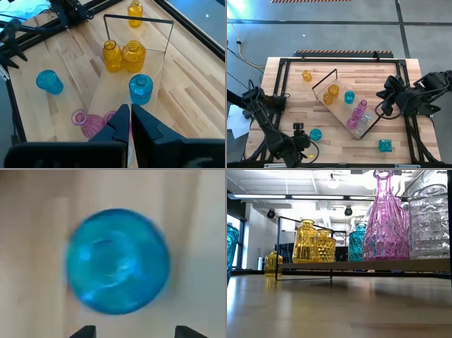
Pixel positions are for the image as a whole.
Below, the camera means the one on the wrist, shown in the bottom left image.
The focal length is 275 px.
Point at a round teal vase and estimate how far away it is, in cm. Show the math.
Pixel: (117, 261)
Opposite edges: (117, 209), (117, 314)
Apparent size = 314 − 209 = 105 px
Real size ≈ 6.6 cm
Distance from the camera = focal length × real size / apparent size = 275 × 6.6 / 105 = 17.3 cm
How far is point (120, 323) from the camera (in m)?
0.258
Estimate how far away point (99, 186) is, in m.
0.264
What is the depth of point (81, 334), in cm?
9.4
